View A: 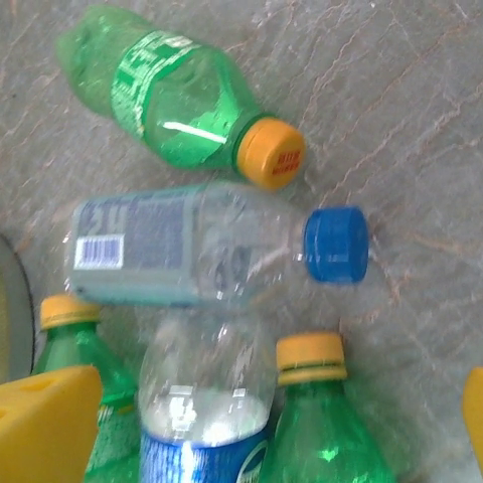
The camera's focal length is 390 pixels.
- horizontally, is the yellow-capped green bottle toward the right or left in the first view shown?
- left
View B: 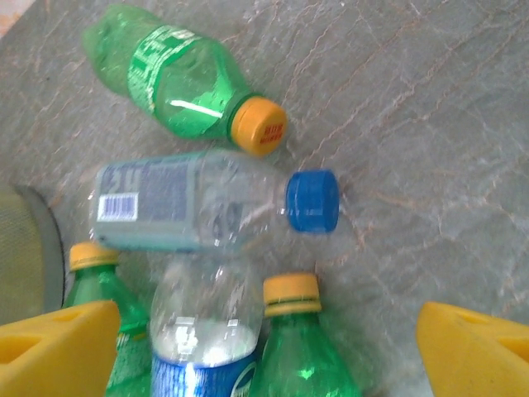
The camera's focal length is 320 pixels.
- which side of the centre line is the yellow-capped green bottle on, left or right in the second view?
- left
